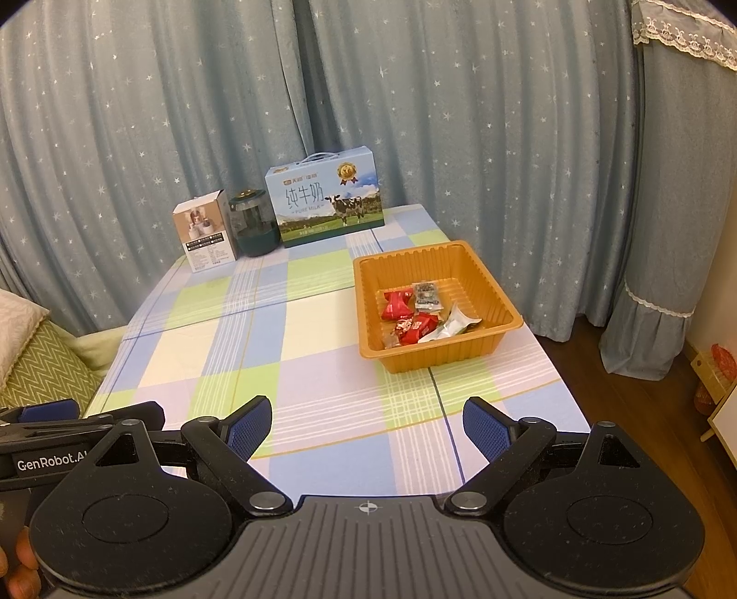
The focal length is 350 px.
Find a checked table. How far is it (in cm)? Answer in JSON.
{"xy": [240, 332], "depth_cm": 61.7}
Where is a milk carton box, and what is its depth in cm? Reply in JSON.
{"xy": [325, 203], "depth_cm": 83.8}
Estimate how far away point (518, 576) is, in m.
0.037
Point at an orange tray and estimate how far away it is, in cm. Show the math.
Location: (488, 277)
Opposite edges: (357, 319), (503, 292)
Apparent size = √((503 − 357)² + (319 − 292)²) = 148 px
Actual size ≈ 21.6 cm
Depth = focal length × actual size ÷ apparent size = 350 × 21.6 ÷ 148 = 51.1 cm
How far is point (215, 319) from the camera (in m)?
0.670
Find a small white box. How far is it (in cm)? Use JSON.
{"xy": [203, 237], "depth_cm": 82.8}
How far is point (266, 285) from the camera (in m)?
0.732
